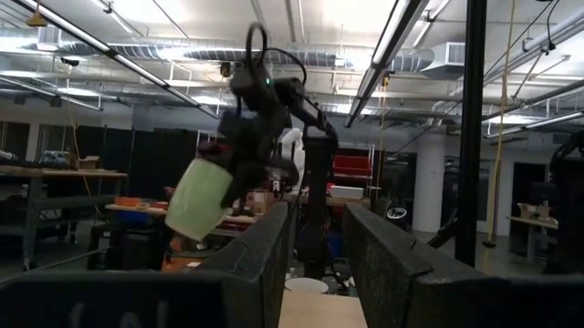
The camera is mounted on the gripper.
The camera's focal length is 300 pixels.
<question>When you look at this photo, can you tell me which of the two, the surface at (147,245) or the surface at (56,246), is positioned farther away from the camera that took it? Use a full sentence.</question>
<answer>Of the surface at (147,245) and the surface at (56,246), the camera is farther from the surface at (56,246).</answer>
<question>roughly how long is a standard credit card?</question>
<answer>A standard credit card is about 85.6 mm long.</answer>
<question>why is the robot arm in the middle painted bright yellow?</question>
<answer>It isn't yellow, the arm is black.</answer>
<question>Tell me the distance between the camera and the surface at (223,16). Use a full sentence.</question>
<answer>The range from the camera to the surface at (223,16) is 11.0 ft.</answer>
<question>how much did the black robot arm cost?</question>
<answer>Can't tell the arm's price from a photo.</answer>
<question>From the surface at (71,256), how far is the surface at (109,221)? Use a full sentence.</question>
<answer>distance from the surface at (71,256) to the surface at (109,221) is roughly 1.8 ft</answer>
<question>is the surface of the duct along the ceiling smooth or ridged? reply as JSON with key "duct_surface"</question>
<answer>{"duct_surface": "ridged"}</answer>
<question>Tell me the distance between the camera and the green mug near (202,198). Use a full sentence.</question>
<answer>The green mug near (202,198) sits 1.5 ft from the camera.</answer>
